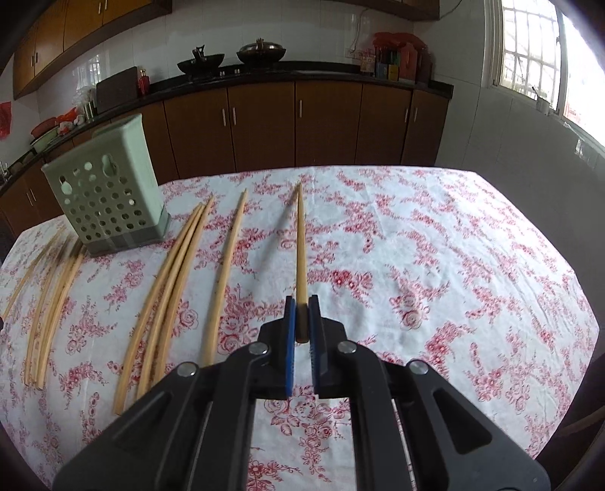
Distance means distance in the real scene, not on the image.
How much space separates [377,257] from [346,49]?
6.402ft

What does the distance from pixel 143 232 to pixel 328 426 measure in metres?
0.26

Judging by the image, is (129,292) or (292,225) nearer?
(129,292)

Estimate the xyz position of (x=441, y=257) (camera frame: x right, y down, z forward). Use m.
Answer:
(0.158, 0.012, 0.228)

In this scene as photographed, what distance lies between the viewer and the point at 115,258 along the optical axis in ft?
0.71

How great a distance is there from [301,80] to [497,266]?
1.28 m

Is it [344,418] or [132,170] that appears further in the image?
[132,170]

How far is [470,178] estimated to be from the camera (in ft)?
1.35

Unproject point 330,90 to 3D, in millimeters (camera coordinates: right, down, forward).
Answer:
(168, -902, 1112)

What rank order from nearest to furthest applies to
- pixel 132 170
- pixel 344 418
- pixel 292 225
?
1. pixel 344 418
2. pixel 132 170
3. pixel 292 225

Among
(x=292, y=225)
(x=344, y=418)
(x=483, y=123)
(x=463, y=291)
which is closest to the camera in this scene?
(x=344, y=418)

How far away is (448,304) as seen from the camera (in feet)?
0.60

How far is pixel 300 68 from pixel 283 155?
2.668ft

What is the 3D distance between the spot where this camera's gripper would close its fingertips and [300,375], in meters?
0.05

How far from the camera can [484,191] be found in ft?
1.22

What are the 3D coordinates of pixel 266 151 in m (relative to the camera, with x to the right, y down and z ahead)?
(-0.209, -0.575, 1.314)

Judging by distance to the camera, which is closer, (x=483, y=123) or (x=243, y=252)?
(x=243, y=252)

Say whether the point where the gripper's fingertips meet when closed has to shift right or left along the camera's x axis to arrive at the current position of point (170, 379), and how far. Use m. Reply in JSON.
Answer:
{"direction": "left", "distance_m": 0.040}

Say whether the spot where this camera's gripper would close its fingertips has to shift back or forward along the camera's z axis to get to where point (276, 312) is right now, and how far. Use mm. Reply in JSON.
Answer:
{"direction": "forward", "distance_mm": 51}

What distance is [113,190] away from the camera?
0.17 m

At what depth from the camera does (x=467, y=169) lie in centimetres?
127.1

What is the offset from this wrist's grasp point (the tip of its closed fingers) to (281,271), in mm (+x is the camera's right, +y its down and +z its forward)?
(-19, -14, 83)

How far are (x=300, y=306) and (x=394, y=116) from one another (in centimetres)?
158.4

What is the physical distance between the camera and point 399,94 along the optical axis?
117.1cm

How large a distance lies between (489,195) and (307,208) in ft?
1.30

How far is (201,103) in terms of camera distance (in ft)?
3.31

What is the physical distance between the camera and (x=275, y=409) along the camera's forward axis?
0.12 metres
